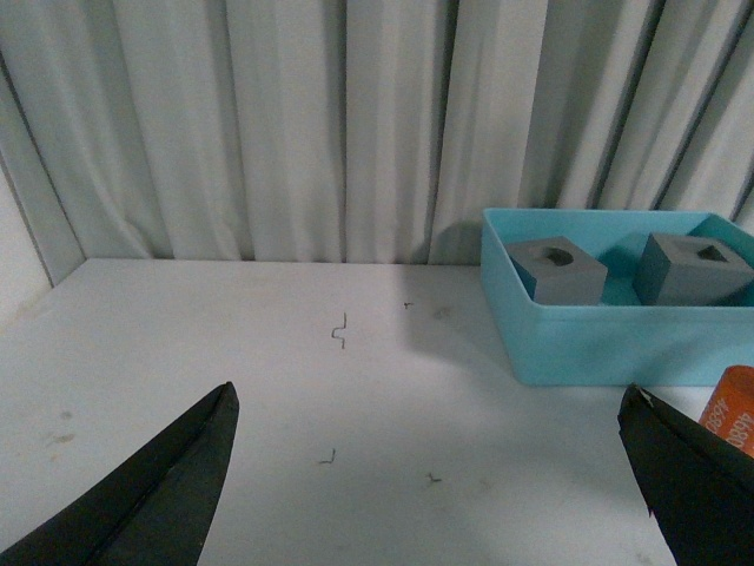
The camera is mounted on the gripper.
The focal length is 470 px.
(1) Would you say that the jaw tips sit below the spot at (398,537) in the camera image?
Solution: no
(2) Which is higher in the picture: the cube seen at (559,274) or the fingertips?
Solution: the cube seen at (559,274)
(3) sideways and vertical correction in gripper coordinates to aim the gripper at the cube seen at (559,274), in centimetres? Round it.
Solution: 18 cm right, 16 cm down
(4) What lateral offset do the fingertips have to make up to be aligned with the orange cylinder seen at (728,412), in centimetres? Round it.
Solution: 27 cm right
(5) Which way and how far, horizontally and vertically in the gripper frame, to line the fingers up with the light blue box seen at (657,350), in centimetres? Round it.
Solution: 26 cm right, 21 cm down
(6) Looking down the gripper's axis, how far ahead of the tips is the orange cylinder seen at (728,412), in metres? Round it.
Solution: ~0.19 m
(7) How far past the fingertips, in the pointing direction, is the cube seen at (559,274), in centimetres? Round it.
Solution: ~36 cm
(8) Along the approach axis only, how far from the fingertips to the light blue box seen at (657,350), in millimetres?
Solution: ~281 mm
